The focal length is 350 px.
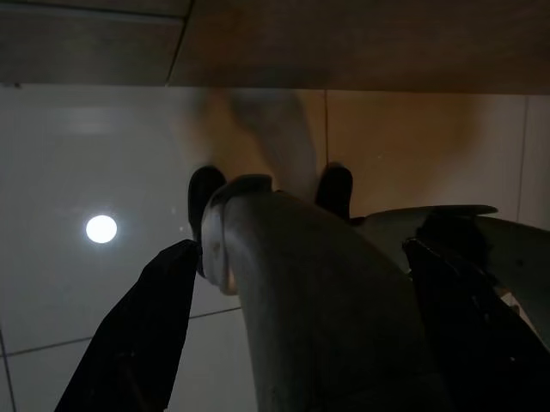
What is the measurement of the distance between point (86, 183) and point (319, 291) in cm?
52.9

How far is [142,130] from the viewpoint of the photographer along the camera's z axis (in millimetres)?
551

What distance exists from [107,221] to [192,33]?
1.180 ft

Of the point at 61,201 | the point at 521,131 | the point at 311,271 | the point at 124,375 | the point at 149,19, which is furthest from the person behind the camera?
the point at 521,131

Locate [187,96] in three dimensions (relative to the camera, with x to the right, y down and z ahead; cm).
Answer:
(-15.0, -17.4, 56.1)

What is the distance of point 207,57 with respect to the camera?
0.409 metres

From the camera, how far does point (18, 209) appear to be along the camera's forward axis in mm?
517

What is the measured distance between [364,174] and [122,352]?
634 mm

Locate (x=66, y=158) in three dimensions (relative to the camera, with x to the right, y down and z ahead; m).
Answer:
(-0.327, -0.070, 0.529)

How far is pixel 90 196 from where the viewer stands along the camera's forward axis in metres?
0.547

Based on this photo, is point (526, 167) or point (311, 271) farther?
point (526, 167)

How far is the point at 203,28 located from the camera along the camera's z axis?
31.7cm

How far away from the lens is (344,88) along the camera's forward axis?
61.7 centimetres

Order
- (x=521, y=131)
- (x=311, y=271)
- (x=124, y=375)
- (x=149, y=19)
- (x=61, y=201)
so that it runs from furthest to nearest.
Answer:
1. (x=521, y=131)
2. (x=61, y=201)
3. (x=149, y=19)
4. (x=311, y=271)
5. (x=124, y=375)

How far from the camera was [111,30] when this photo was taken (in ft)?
1.002

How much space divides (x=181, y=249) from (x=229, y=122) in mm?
513

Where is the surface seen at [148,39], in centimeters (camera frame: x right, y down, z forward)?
(-12.7, -15.8, 33.1)

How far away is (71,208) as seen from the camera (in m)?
0.541

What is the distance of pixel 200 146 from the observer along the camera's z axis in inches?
22.87

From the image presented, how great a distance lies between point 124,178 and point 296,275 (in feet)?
1.636

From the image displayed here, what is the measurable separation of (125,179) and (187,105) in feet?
0.513

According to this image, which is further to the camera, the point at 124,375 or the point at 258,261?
the point at 258,261

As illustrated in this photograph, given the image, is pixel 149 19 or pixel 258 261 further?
pixel 149 19
